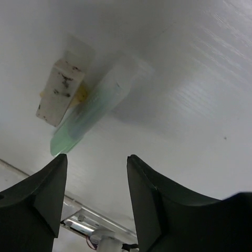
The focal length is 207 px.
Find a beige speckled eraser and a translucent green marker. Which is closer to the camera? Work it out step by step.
Beige speckled eraser: pixel (60, 92), depth ≈ 14.4 cm
Translucent green marker: pixel (86, 113), depth ≈ 16.5 cm
Compare the depths: 14.4 < 16.5
Closer to the camera: beige speckled eraser
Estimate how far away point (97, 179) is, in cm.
25.7
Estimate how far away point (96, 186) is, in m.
0.270
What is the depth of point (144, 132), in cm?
17.8
